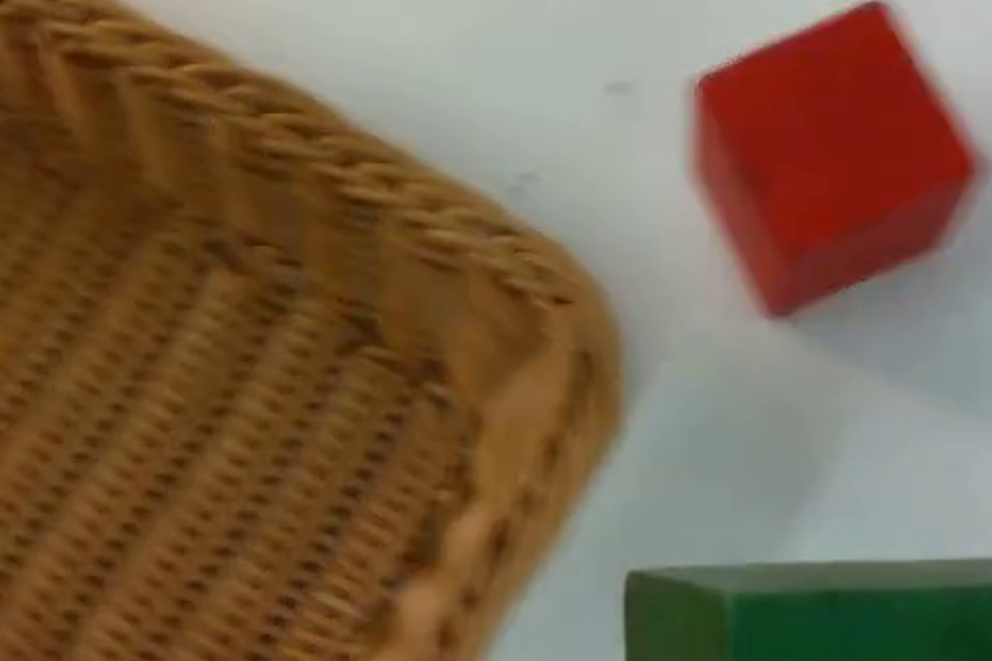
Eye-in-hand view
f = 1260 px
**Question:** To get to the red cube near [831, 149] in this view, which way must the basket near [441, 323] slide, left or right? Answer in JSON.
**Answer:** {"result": "right"}

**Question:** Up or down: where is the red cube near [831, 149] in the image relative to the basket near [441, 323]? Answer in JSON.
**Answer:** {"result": "up"}

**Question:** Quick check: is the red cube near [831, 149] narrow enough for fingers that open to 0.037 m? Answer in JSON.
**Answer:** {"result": false}

